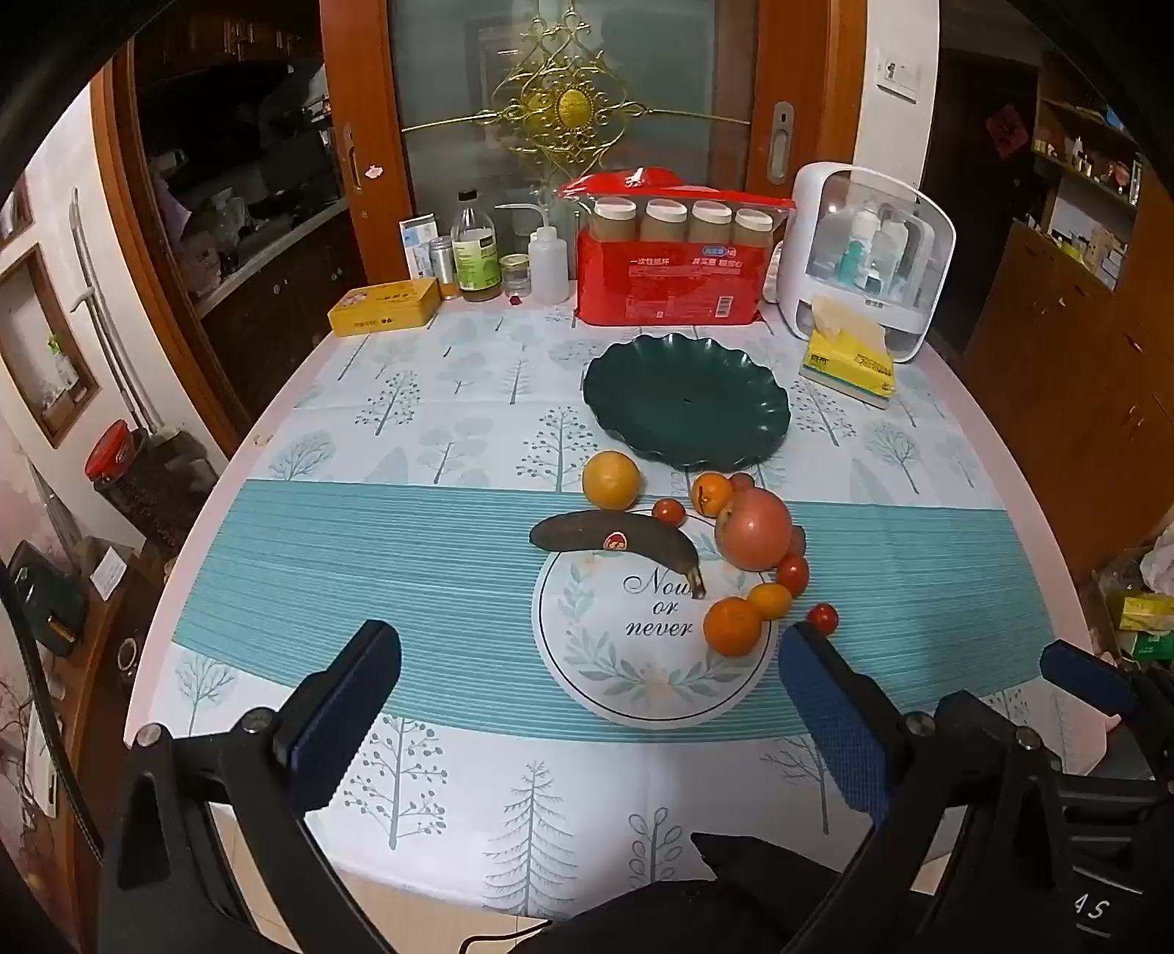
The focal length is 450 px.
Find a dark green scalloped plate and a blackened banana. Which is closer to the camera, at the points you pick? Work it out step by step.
Dark green scalloped plate: pixel (687, 402), depth ≈ 51.7 cm
Blackened banana: pixel (642, 534), depth ≈ 37.2 cm
Depths: 37.2 < 51.7
Answer: blackened banana
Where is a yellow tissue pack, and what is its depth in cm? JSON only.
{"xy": [845, 356], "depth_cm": 51.3}
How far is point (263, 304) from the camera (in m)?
1.208
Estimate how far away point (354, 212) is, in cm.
66.2
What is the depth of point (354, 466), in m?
0.465
